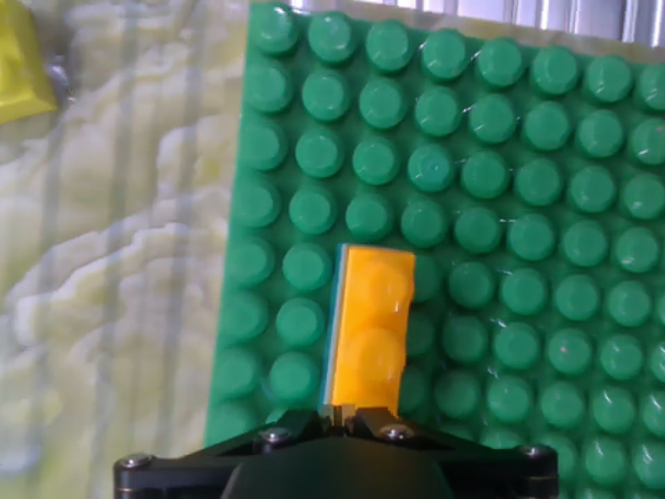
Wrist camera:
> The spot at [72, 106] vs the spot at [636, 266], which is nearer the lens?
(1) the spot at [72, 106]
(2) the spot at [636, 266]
(2)
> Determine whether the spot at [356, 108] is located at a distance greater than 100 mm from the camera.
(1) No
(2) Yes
(2)
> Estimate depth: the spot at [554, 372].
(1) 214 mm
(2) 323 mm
(2)
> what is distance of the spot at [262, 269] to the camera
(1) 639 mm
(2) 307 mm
(2)
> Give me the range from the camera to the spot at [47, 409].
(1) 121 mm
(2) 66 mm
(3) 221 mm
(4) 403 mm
(4)
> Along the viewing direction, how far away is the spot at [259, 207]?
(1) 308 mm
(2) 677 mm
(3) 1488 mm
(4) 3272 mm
(1)
